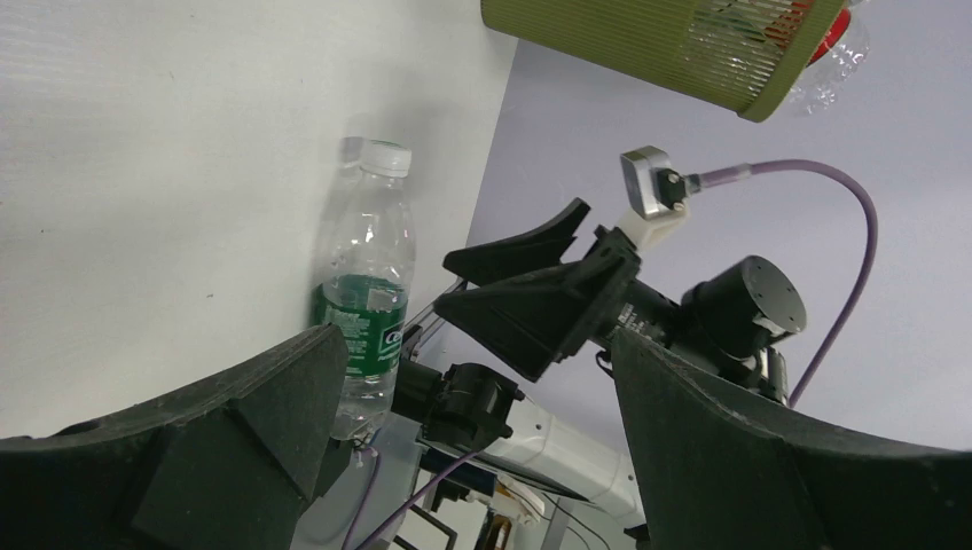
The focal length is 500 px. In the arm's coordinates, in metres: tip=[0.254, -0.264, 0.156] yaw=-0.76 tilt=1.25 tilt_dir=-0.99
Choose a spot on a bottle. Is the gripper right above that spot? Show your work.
Bottle: at (369, 266)
Going straight down, the gripper lands at: (73, 202)
Error right in the image: about 0.080 m
Error up in the image: about -0.167 m
Image right, in the arm's axes = (cos(yaw), sin(yaw)) = (cos(-0.76), sin(-0.76)) = (0.725, -0.689)
Image up, in the arm's axes = (-sin(yaw), cos(yaw)) = (0.689, 0.725)
Move = error right * image right + error up * image up = 0.080 * (0.725, -0.689) + (-0.167) * (0.689, 0.725) = (-0.057, -0.176) m
Target = tip + move = (0.254, -0.264) + (-0.057, -0.176) = (0.197, -0.440) m
Length of the move = sqrt((-0.057)^2 + (-0.176)^2) = 0.185 m
Lined up (within 0.02 m)? 0.185 >= 0.02, so no
